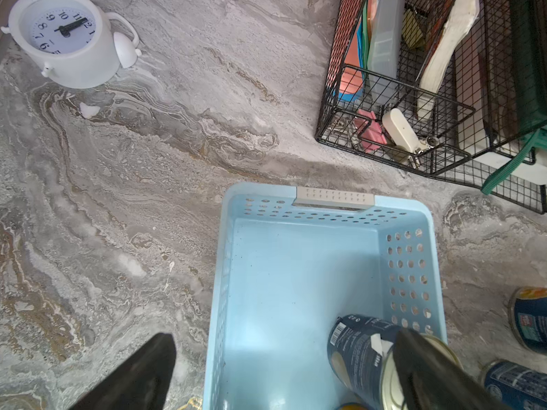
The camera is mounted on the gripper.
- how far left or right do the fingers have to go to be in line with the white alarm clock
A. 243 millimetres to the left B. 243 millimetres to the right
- A. 243 millimetres to the left
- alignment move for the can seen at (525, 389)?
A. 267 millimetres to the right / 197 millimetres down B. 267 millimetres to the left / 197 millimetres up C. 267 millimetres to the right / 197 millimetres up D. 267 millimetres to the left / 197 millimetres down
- A. 267 millimetres to the right / 197 millimetres down
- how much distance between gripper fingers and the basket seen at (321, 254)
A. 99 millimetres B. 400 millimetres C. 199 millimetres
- C. 199 millimetres
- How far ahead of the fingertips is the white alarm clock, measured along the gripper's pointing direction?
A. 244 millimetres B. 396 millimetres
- A. 244 millimetres
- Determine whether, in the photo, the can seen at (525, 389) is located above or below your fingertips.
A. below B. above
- A. below
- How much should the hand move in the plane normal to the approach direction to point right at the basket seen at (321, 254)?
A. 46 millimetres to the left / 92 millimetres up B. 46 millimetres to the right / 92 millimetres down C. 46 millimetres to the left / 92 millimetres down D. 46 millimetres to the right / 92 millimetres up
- B. 46 millimetres to the right / 92 millimetres down
